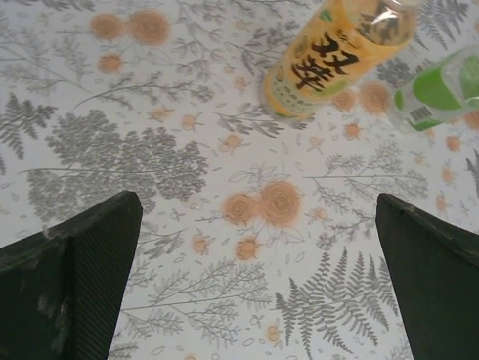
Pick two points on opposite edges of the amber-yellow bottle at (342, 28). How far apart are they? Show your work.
True size ≈ 5.6 cm
Edge pixels: (319, 8), (380, 61)
Size in the image = √((380 − 319)² + (61 − 8)²) = 81 px
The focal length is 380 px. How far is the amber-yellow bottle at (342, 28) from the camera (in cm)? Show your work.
Distance = focal length × true size ÷ size in the image = 380 × 5.6 ÷ 81 = 26.3 cm
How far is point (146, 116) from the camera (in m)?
0.37
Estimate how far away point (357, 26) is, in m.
0.24
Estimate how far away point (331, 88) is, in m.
0.31
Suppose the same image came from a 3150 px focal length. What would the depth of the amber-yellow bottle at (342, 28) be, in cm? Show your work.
Distance = focal length × true size ÷ size in the image = 3150 × 5.6 ÷ 81 = 217.8 cm
